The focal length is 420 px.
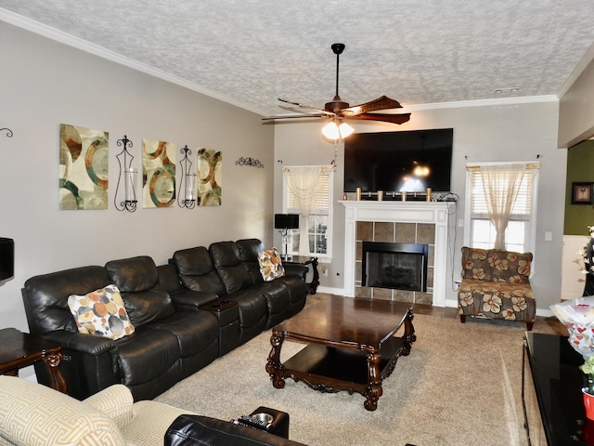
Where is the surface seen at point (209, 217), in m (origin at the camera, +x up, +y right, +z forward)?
(0.07, -1.18, 5.70)

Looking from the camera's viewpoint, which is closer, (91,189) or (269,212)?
(91,189)

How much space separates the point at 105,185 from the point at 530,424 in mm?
4002

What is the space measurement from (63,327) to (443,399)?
9.91 ft

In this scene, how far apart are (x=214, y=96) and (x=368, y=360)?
4008 mm

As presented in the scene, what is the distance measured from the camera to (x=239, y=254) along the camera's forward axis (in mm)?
5660

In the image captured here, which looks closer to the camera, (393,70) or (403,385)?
(403,385)

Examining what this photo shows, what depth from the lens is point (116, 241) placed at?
429cm

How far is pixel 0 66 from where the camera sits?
3227 mm

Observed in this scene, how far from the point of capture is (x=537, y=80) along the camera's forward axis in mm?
4879

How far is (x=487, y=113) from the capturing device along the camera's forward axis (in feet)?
19.8

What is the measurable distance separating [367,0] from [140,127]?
275cm

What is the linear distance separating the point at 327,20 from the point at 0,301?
3335mm

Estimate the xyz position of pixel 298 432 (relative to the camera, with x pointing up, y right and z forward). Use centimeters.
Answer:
(-144, 1, 291)

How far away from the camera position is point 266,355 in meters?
4.30

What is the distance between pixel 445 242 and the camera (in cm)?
627

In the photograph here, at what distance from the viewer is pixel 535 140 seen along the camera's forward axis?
582cm

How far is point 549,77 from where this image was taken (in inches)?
187

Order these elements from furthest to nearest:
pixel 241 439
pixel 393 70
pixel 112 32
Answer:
pixel 393 70
pixel 112 32
pixel 241 439

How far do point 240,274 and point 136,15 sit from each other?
10.3ft

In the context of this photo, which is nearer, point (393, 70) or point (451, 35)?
point (451, 35)

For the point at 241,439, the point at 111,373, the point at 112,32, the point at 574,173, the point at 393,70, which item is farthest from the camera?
the point at 574,173

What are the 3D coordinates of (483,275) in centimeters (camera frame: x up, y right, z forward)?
(-73, 260, 591)
